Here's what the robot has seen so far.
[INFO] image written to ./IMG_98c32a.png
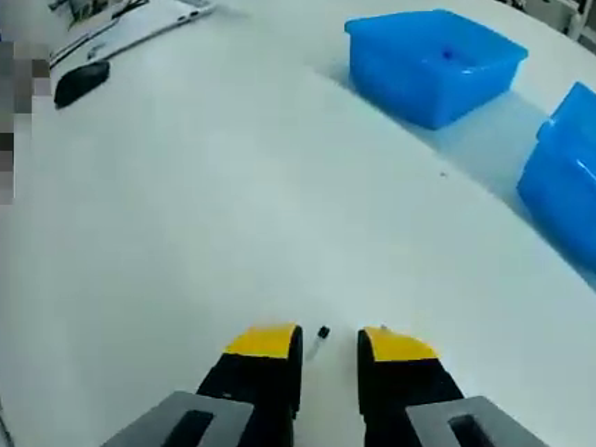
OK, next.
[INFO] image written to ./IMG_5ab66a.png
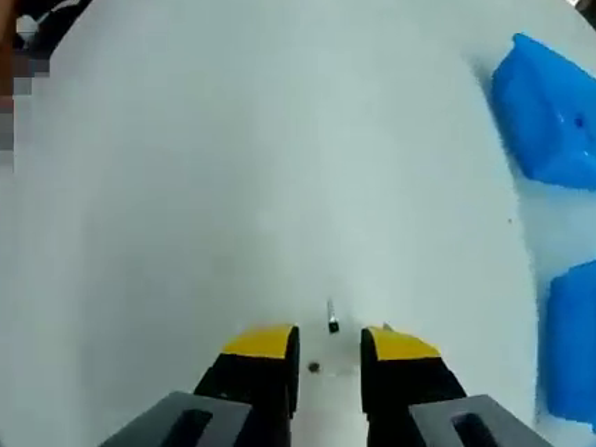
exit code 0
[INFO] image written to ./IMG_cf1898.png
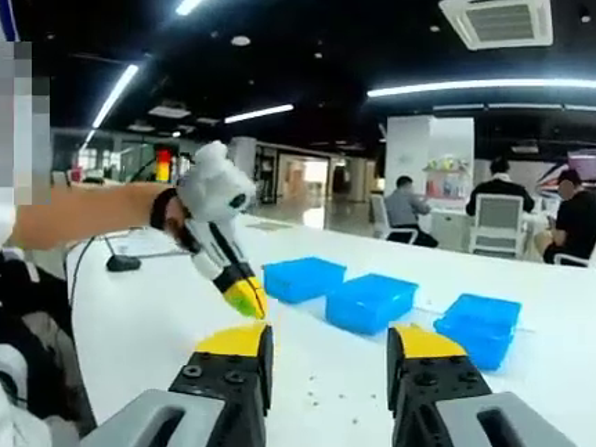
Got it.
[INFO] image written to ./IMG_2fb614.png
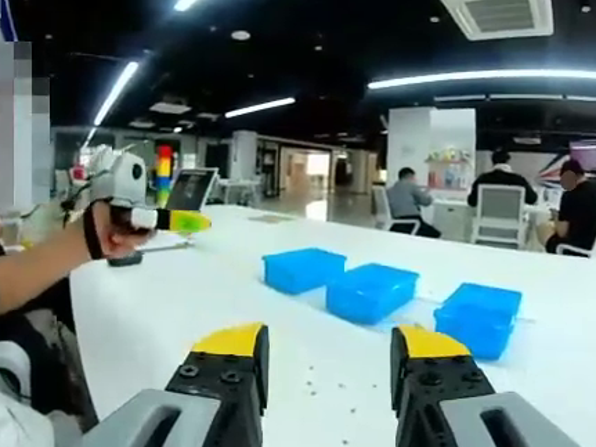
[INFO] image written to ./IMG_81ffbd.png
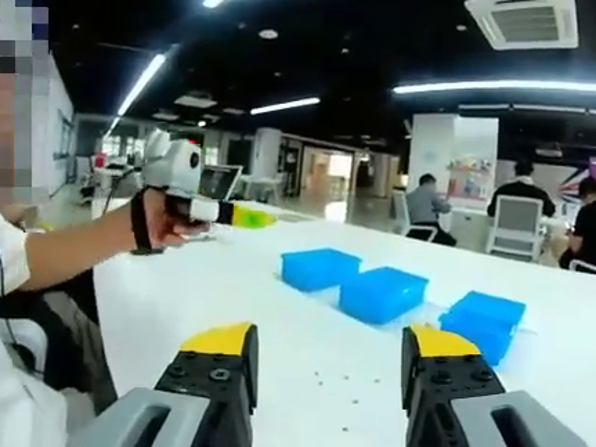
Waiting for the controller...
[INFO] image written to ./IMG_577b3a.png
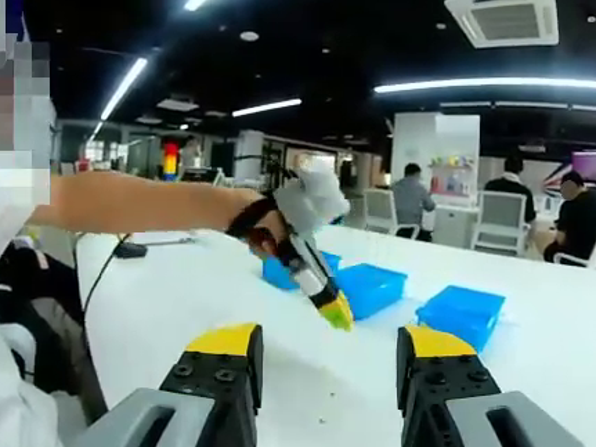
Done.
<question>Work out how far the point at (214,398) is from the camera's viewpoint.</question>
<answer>Somewhere near 6.7 cm.</answer>
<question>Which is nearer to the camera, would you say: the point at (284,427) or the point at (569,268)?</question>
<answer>The closer one is the point at (284,427).</answer>
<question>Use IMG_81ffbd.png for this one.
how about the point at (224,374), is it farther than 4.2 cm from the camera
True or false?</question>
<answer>True</answer>
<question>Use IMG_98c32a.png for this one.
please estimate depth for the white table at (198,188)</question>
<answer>The depth is 19.2 cm.</answer>
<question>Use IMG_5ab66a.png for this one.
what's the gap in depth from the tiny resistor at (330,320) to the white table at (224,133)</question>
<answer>By about 2.6 cm.</answer>
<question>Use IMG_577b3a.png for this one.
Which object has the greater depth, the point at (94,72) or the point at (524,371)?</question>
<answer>The point at (94,72) is deeper.</answer>
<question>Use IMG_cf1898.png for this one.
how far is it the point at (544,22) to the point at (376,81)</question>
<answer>Around 265.5 cm.</answer>
